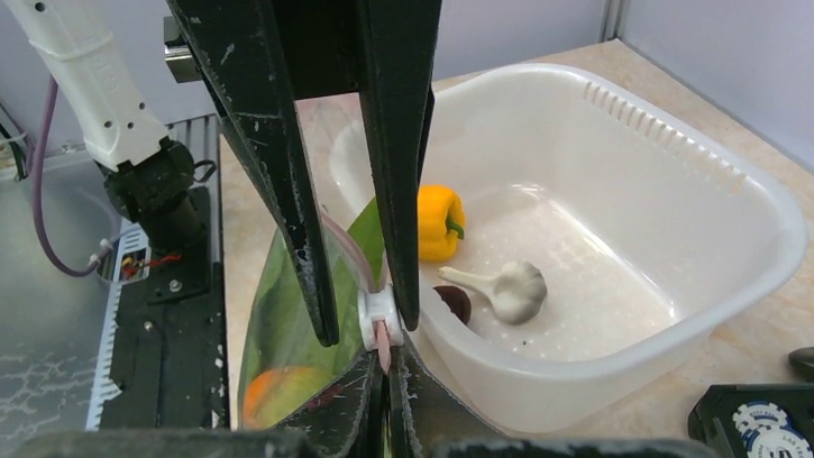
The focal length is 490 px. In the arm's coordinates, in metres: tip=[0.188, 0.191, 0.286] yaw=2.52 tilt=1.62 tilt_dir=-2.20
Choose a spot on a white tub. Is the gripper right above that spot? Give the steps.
White tub: pixel (660, 230)
Where the gripper would land: (388, 339)
Offset right in the image ≈ 0.238 m
Offset up in the image ≈ 0.254 m
Image right, in the arm's axes = (cos(yaw), sin(yaw)) = (cos(2.52), sin(2.52)) = (-0.813, 0.582)
Image up, in the arm's axes = (-sin(yaw), cos(yaw)) = (-0.582, -0.813)
Move = offset right × image right + offset up × image up = 0.238 × (-0.813, 0.582) + 0.254 × (-0.582, -0.813) = (-0.341, -0.068) m
Target = tip + move = (0.188, 0.191) + (-0.341, -0.068) = (-0.153, 0.123) m
Length of the move = √((-0.341)² + (-0.068)²) = 0.348 m
Lined up (within 0.02 m)? 0.348 ≥ 0.02, so no
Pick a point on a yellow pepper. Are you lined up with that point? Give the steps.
Yellow pepper: pixel (441, 219)
Where the gripper would land: (388, 339)
Offset right in the image ≈ 0.033 m
Offset up in the image ≈ 0.291 m
Image right, in the arm's axes = (cos(yaw), sin(yaw)) = (cos(2.52), sin(2.52)) = (-0.813, 0.582)
Image up, in the arm's axes = (-sin(yaw), cos(yaw)) = (-0.582, -0.813)
Move = offset right × image right + offset up × image up = 0.033 × (-0.813, 0.582) + 0.291 × (-0.582, -0.813) = (-0.196, -0.217) m
Target = tip + move = (0.188, 0.191) + (-0.196, -0.217) = (-0.008, -0.026) m
Length of the move = √((-0.196)² + (-0.217)²) = 0.292 m
Lined up (within 0.02 m)? 0.292 ≥ 0.02, so no
